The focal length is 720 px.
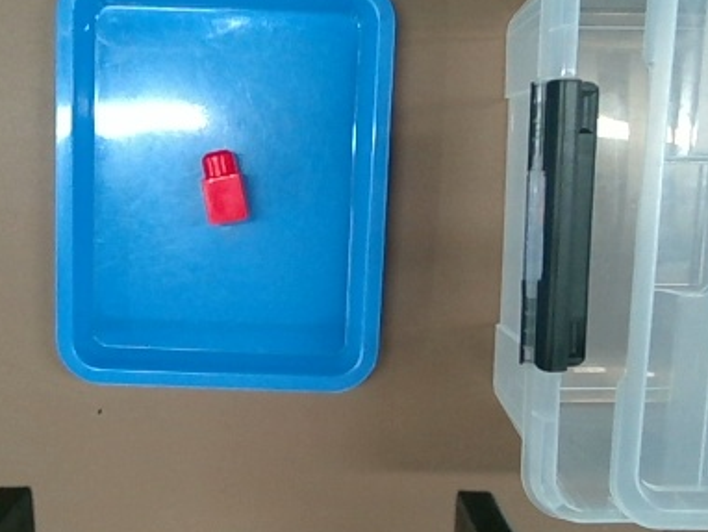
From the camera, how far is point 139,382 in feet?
1.934

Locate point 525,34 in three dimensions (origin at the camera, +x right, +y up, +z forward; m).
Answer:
(0.130, 0.178, 0.563)

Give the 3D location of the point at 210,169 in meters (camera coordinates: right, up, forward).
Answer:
(-0.118, 0.079, 0.579)

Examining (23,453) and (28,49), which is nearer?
(28,49)

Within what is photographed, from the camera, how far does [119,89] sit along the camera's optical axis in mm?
580

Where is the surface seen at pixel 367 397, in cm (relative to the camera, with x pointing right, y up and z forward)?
(1.1, -11.5, 63.4)

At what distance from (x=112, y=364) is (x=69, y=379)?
46 mm

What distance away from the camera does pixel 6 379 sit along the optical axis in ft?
1.966

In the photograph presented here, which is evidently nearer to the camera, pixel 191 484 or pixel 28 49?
pixel 28 49

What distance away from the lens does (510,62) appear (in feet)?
1.994

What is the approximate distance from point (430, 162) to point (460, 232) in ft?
0.215

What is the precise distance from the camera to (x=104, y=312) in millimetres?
602

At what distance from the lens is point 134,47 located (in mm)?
577

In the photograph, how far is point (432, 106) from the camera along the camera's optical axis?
24.06 inches

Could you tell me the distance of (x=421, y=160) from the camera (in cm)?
61.5

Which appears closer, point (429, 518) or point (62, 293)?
point (62, 293)

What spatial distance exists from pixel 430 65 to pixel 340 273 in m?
0.190

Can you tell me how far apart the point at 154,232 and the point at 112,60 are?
0.481ft

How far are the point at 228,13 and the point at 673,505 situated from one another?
1.602ft

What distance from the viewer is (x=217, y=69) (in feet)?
1.926

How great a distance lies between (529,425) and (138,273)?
13.19 inches
